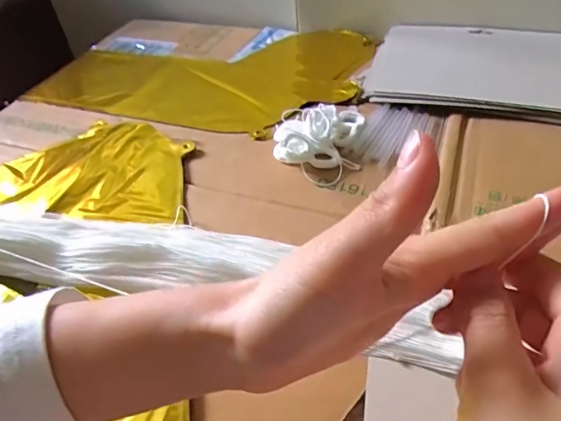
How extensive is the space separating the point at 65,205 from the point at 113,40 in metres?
0.363

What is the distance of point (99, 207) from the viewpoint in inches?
14.94

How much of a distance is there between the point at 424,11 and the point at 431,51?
0.171m

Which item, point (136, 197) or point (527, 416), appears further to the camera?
point (136, 197)

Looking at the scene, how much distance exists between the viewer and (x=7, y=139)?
491mm

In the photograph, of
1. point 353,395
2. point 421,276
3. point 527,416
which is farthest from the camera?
point 353,395

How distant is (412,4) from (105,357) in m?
0.663

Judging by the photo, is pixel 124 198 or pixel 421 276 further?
pixel 124 198

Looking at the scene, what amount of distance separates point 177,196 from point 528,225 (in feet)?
0.940

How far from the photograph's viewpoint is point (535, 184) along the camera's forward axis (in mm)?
368

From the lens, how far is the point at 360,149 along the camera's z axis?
0.416m

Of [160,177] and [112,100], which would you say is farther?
[112,100]

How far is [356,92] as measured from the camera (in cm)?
48.7

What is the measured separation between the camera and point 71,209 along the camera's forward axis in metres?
0.382

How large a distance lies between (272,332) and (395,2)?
2.130ft

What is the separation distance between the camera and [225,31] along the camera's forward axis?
0.656m

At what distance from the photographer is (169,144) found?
43.4cm

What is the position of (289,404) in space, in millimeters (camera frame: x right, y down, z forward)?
(5, 107, 256)

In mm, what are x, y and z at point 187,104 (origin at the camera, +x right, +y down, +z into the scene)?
(-101, -115, 507)

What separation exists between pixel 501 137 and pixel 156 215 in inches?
12.22

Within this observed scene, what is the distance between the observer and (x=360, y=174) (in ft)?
1.296

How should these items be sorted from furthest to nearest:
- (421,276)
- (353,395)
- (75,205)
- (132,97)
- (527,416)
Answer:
(132,97)
(75,205)
(353,395)
(421,276)
(527,416)

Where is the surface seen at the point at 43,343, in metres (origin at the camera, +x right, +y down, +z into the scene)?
(-0.079, 0.045, 0.156)
